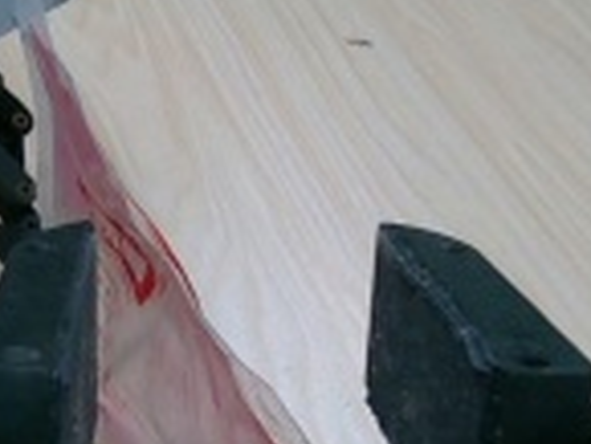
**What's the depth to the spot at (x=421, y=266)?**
0.095 m

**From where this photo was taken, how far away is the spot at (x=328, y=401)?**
0.353 m

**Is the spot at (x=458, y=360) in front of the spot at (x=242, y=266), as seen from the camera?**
yes

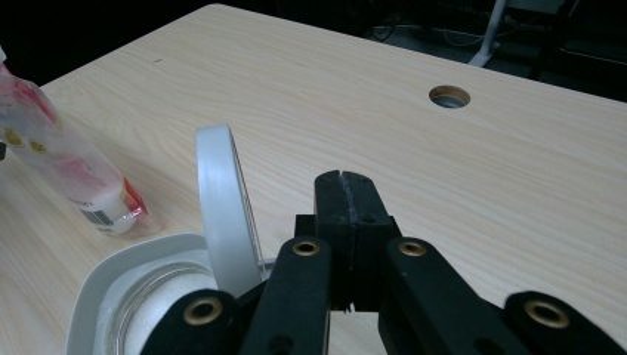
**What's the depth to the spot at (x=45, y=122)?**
0.200 m

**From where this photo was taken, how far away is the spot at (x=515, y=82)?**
0.409 m

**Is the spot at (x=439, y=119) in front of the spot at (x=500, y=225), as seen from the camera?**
no

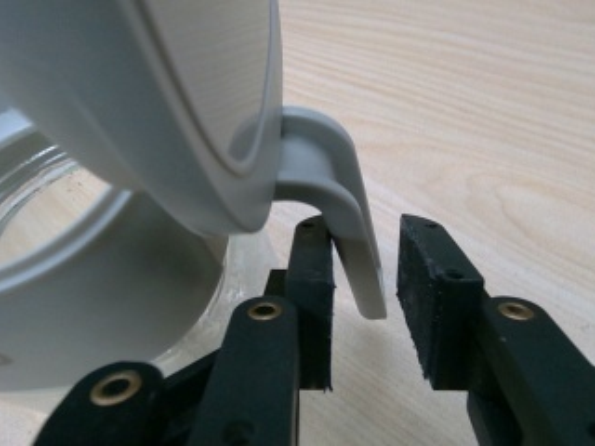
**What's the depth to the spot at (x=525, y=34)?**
0.239 m

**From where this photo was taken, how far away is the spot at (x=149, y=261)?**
0.074 m

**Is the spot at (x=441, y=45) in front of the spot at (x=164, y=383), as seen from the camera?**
no

